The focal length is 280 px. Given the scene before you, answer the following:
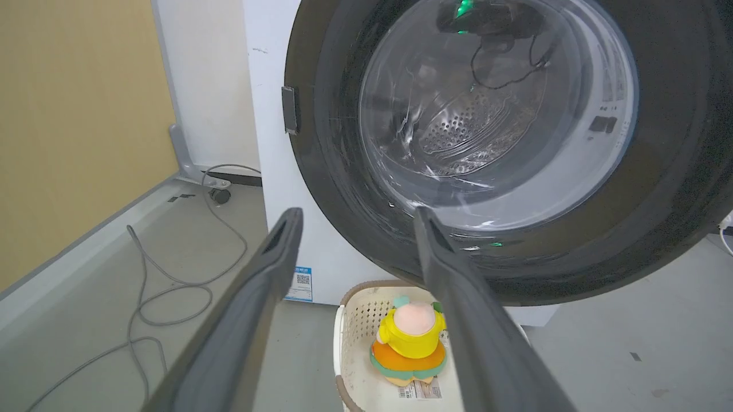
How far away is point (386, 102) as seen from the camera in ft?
1.367

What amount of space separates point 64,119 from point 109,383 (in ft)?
1.949

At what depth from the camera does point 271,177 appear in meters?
0.468

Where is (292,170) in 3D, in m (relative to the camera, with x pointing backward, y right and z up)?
(-0.456, -0.117, 0.047)

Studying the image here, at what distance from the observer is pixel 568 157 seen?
418 mm

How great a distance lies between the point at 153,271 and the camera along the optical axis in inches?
28.61

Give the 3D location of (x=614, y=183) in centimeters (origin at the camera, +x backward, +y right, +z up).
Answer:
(-37.6, 34.7, 2.1)

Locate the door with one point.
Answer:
[676,171]

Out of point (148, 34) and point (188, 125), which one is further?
point (188, 125)

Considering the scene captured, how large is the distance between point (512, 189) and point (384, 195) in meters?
0.211

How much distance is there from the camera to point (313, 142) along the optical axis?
398mm

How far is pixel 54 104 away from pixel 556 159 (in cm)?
102.6

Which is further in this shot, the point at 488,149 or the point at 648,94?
the point at 488,149

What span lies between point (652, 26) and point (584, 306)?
2.232 ft

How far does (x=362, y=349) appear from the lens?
0.566 m

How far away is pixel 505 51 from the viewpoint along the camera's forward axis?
37.1 cm

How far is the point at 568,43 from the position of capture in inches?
13.53

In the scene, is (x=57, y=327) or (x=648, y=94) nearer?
(x=648, y=94)
